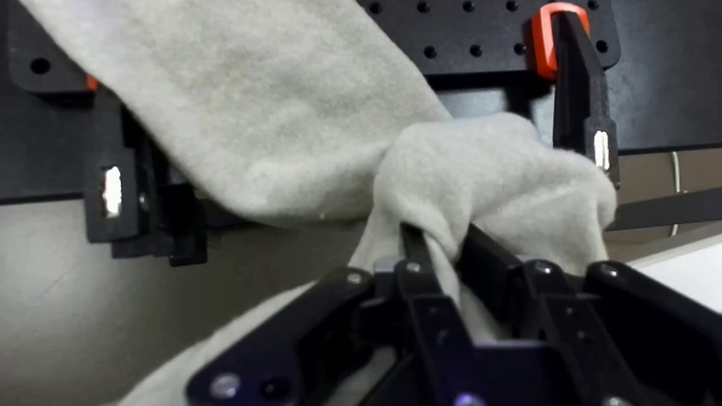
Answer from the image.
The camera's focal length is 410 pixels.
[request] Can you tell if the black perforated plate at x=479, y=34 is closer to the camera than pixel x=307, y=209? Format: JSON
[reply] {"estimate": false}
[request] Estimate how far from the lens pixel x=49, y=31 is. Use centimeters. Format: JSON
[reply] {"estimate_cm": 16}
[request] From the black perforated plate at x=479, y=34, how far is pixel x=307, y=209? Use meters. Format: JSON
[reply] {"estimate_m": 0.13}
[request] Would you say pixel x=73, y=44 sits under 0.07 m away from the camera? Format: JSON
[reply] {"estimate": false}
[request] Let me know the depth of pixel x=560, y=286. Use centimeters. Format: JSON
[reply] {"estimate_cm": 11}
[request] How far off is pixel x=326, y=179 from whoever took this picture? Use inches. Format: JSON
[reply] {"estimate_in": 7}
